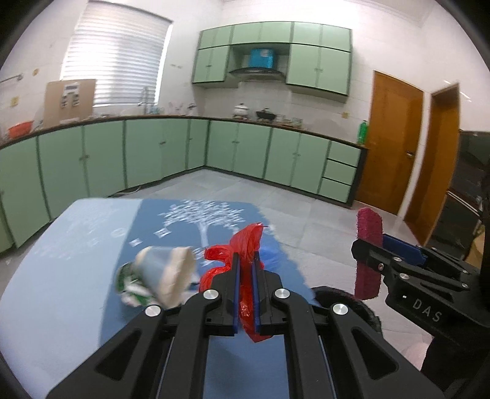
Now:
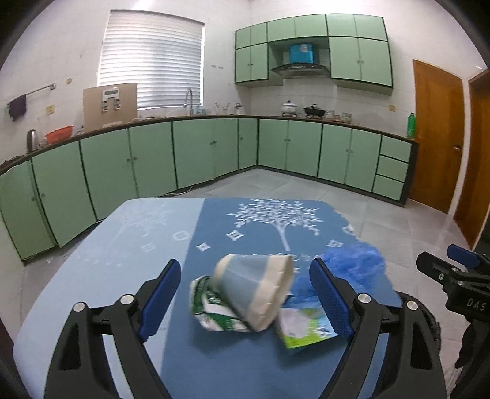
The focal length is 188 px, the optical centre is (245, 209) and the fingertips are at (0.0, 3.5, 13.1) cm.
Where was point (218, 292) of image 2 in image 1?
[140, 276]
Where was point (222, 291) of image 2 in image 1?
[142, 275]
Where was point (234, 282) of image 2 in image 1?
[149, 268]
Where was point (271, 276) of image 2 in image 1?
[174, 263]
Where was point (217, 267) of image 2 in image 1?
[138, 257]
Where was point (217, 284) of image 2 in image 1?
[139, 270]
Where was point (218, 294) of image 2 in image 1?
[140, 278]
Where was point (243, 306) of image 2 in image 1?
[154, 287]
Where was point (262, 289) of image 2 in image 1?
[167, 273]
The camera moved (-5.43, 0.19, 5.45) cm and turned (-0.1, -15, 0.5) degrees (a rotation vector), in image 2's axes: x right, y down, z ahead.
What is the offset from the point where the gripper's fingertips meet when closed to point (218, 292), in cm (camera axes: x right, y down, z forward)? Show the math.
In image 1: (140, 276)
Lens distortion: too large to triangulate
Estimated depth ≈ 19.4 cm
Right of the camera ≈ -3.0 cm
Down from the camera ≈ 9.3 cm
Offset = (right, down, depth) - fingertips = (-3.0, 9.3, 19.4) - (0.0, 3.5, 13.1) = (-3.0, 5.8, 6.3) cm
If I closed now, would that point be between the fingertips? no
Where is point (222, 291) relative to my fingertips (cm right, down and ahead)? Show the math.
In image 1: (142, 275)
Lens distortion: too large to triangulate
Estimated depth ≈ 19.1 cm
Right of the camera ≈ -2.5 cm
Down from the camera ≈ 9.0 cm
Offset = (right, down, depth) - fingertips = (-2.5, 9.0, 19.1) - (0.0, 3.5, 13.1) = (-2.5, 5.5, 6.0) cm
If I closed now, would that point be between the fingertips? no
